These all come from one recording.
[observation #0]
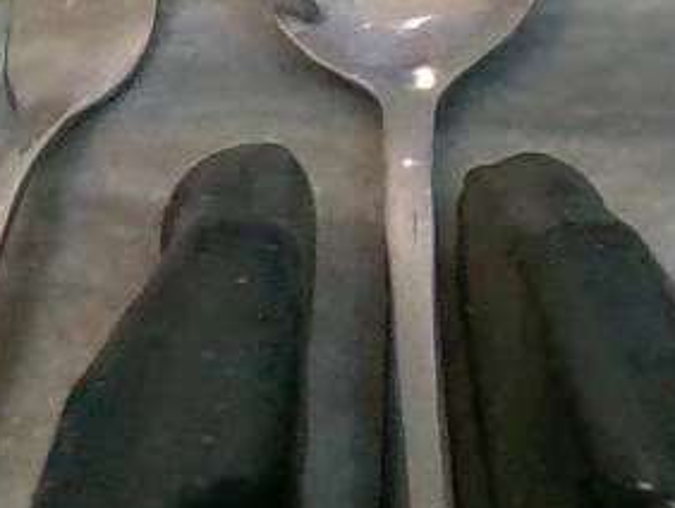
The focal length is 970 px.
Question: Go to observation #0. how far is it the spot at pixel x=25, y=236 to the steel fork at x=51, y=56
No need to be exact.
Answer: Measured in 3D, the distance from the spot at pixel x=25, y=236 to the steel fork at x=51, y=56 is 28 mm.

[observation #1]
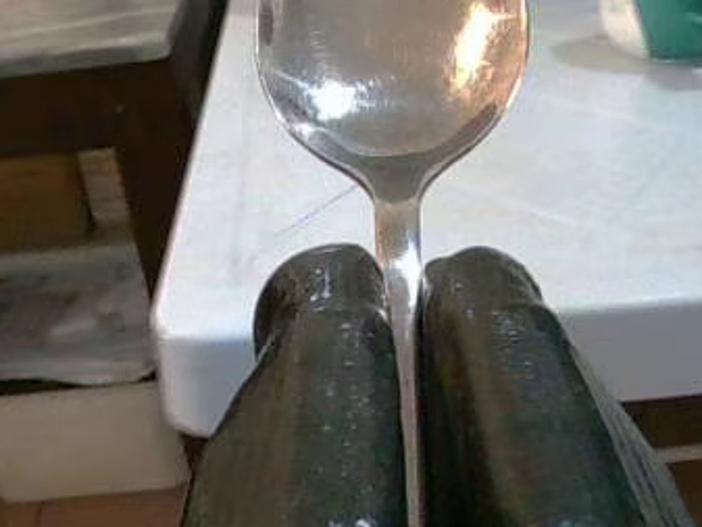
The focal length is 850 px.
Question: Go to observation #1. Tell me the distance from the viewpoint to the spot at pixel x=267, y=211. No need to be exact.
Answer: Measured from the camera, the spot at pixel x=267, y=211 is 368 mm away.

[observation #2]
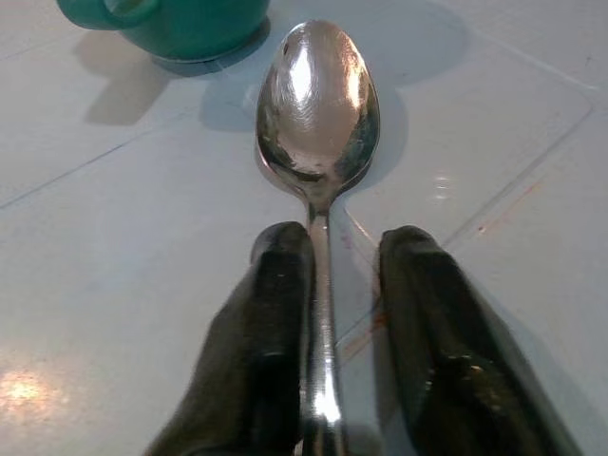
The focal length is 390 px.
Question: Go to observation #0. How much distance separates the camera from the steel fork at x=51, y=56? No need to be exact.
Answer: Relative to the camera, the steel fork at x=51, y=56 sits at a depth of 125 mm.

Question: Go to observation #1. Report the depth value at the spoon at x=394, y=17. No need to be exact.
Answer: Looking through the camera, the spoon at x=394, y=17 is about 121 mm away.

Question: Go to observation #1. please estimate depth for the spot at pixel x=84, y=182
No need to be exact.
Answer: Along the camera's viewing axis, the spot at pixel x=84, y=182 is 1222 mm out.

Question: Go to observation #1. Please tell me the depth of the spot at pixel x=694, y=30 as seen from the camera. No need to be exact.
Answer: The spot at pixel x=694, y=30 lies at roughly 446 mm from the camera.

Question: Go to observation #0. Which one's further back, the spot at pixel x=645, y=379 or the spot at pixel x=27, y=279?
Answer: Of the spot at pixel x=645, y=379 and the spot at pixel x=27, y=279, the one farther from the camera is the spot at pixel x=27, y=279.

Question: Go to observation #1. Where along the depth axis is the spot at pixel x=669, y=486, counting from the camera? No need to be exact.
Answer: The estimated depth of the spot at pixel x=669, y=486 from the camera is 66 mm.

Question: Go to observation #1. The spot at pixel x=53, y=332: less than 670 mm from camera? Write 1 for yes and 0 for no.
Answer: 0

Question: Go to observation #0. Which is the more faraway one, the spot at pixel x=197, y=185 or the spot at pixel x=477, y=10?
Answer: As for the spot at pixel x=197, y=185 and the spot at pixel x=477, y=10, the farther away is the spot at pixel x=477, y=10.

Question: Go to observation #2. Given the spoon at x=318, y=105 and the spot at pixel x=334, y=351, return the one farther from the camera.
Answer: Of the spoon at x=318, y=105 and the spot at pixel x=334, y=351, the one with the larger depth is the spoon at x=318, y=105.

